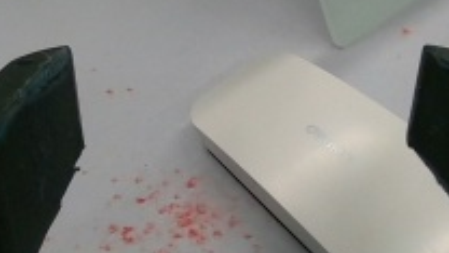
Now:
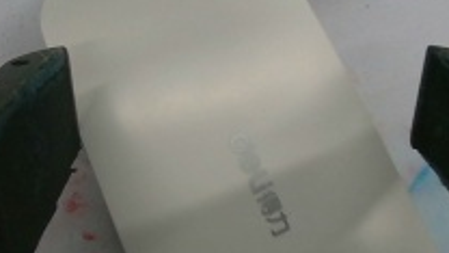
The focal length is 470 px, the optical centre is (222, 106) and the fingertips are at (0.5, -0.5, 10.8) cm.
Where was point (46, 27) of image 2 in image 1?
[198, 122]
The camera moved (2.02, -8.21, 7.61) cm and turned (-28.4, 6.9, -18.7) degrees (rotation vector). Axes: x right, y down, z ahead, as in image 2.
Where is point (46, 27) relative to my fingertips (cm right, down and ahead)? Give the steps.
Same point in image 1: (198, 122)
Lens distortion: small
Corrected for the turn = (198, 122) rotated by (28.4, -6.9, 18.7) degrees = (172, -146)
Parallax in y = -146 - 27 = -173 px
Pixels from centre = -146 - 106 = -252 px
Depth = (focal length * move down - pixels from centre * move ahead) / parallax = (470 * (-8.21) - (-252) * 7.61) / (-173) = (-3858.7 - (-1917.72)) / (-173) = -1940.98 / (-173) = 11.2 cm
Right of the camera = (x - centre x) * depth / focal length = (46 - 222) * 11.2 / 470 = -4.2 cm
Down from the camera = (y - centre y) * depth / focal length = (27 - 106) * 11.2 / 470 = -1.9 cm
Offset = (right, down, depth) - fingertips = (-4.2, -1.9, 11.2) - (0.5, -0.5, 10.8) = (-4.7, -1.4, 0.4) cm
Is that point where the fingertips would close? maybe
